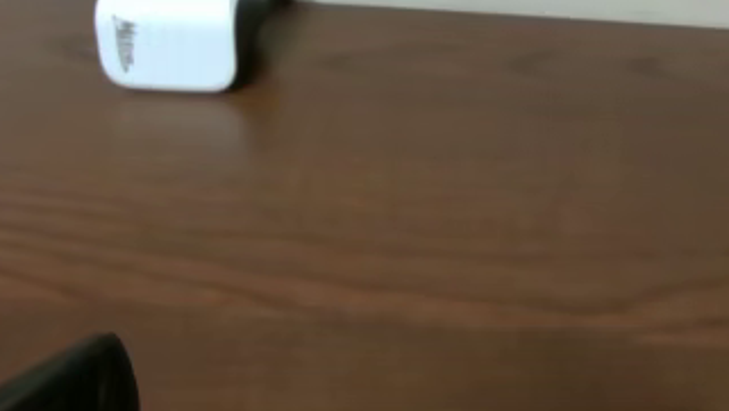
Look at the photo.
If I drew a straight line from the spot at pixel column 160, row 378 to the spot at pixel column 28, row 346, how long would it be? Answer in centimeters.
Estimated: 6.0 centimeters.

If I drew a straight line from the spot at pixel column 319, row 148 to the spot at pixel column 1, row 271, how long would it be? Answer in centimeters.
Estimated: 16.6 centimeters.

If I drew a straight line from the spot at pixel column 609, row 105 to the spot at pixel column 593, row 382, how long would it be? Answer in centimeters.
Estimated: 22.8 centimeters.

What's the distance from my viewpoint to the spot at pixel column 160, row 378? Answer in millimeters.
The spot at pixel column 160, row 378 sits about 314 millimeters away.

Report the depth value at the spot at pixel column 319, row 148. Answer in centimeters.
44.0 centimeters or so.

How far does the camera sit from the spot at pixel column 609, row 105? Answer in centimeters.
Depth: 46.2 centimeters.

